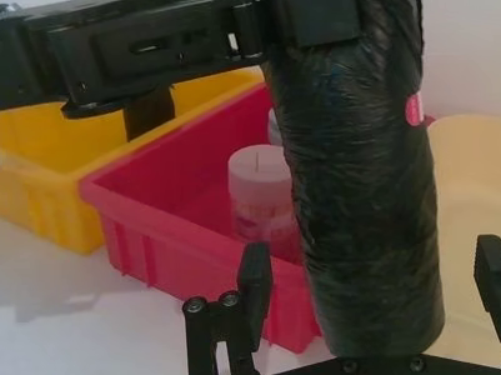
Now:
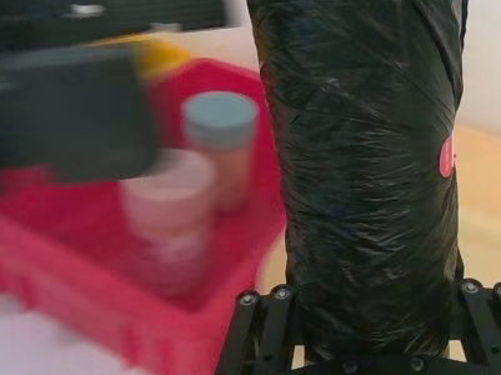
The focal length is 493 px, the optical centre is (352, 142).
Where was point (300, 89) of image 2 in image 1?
moved
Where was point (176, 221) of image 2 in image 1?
[271, 203]
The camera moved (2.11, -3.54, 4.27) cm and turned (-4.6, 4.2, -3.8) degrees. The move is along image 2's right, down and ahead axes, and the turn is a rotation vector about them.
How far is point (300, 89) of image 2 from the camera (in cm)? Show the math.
Same point in image 1: it moved, so can't triangulate
Depth ≈ 10.4 cm
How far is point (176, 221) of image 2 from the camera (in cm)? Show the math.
Same point in image 1: (271, 203)
Lens distortion: small
With the camera's turn undone = (271, 203) rotated by (4.6, -4.2, 3.8) degrees = (231, 157)
Parallax in y = 157 − 221 = -64 px
Pixels from centre = 157 − 142 = 15 px
Depth = (focal length × move down − pixels from centre × move ahead) ÷ parallax = (493 × (-3.54) − 15 × 4.27) ÷ (-64) = (-1745.22 − 64.05) ÷ (-64) = -1809.27 ÷ (-64) = 28.3 cm
